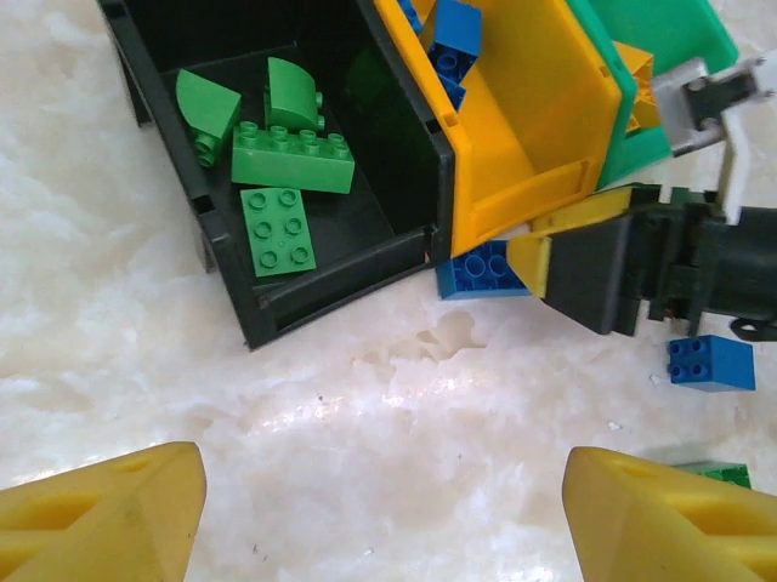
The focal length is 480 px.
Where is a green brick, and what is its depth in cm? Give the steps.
Location: (273, 211)
Edge pixels: (270, 189), (286, 273)
Span in the image = √((286 - 270)² + (273 - 189)²) = 86 px
Physical span ≈ 4.7 cm
Distance from the camera = focal length · physical span / span in the image = 480 · 4.7 / 86 = 26.2 cm
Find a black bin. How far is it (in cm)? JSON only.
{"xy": [298, 33], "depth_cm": 28.9}
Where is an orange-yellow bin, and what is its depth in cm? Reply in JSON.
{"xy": [529, 133], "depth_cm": 32.9}
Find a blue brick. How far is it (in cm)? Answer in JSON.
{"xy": [708, 363], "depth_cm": 31.2}
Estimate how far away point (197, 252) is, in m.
0.255
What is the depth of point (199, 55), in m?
0.275
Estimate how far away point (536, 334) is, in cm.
31.1
